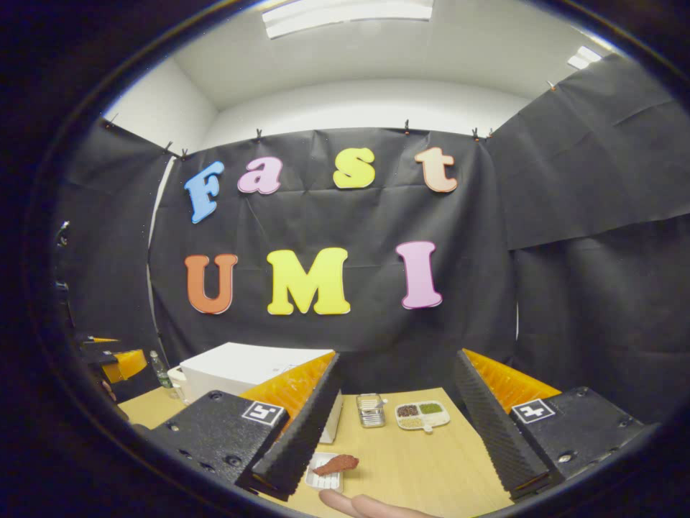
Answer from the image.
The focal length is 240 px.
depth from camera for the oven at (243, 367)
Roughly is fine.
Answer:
The depth is 22 inches.
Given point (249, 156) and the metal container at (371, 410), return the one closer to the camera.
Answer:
It looks like the metal container at (371, 410) is nearer.
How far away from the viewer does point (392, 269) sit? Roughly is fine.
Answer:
Roughly 38 inches from the viewpoint.
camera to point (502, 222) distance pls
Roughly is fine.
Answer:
I'd say 35 inches.
